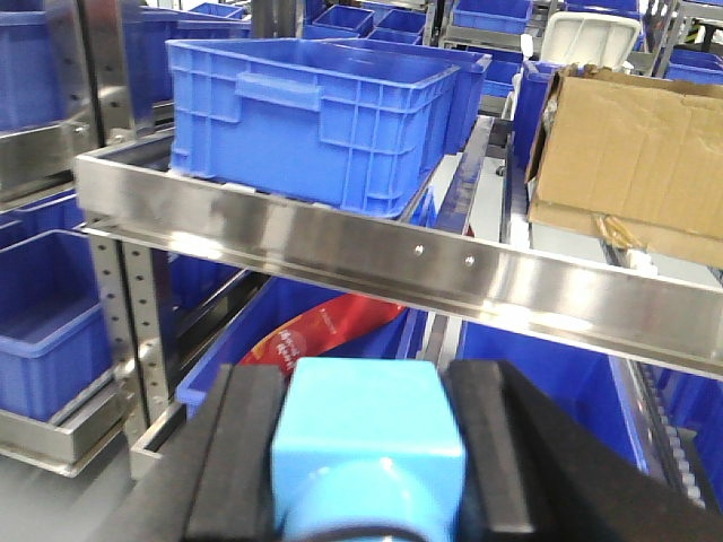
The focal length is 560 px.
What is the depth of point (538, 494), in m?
0.081
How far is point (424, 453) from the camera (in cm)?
8.3
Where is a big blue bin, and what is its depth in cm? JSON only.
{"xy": [576, 377], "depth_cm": 128.3}
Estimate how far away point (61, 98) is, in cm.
83.4
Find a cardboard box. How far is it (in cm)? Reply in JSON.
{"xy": [628, 157], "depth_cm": 68.1}
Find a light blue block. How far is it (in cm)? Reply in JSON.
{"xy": [367, 448], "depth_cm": 8.3}
